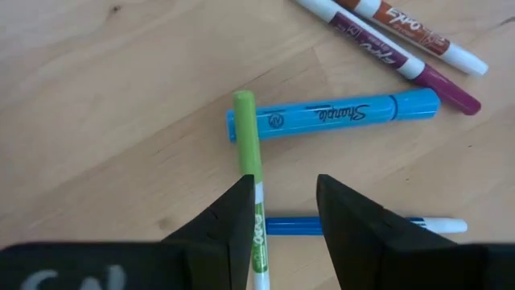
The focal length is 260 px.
1. Suppose you drive the end effector forward by 1 cm. Would you still come up short of the light green highlighter? True or false?
True
2. Is the gripper's aim off the light blue marker at x=288, y=119 by no more than 1 cm? True or false?
False
3. Tell me whether the jaws would still fall short of the light blue marker at x=288, y=119 once pushed 6 cm along their axis. True or false?
False
4. If you want to line up with the light green highlighter, is it a left or a right move? Reply in plain English.
From what I can see, left.
